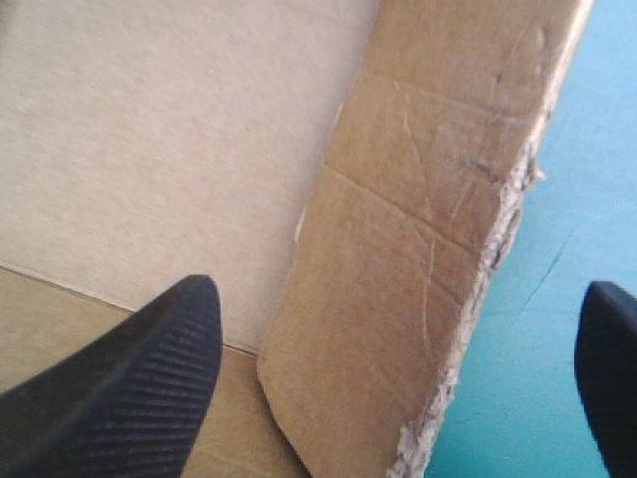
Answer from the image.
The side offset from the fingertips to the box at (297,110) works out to 4.1 centimeters left.
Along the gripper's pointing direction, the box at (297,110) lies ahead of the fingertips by 13.9 centimeters.
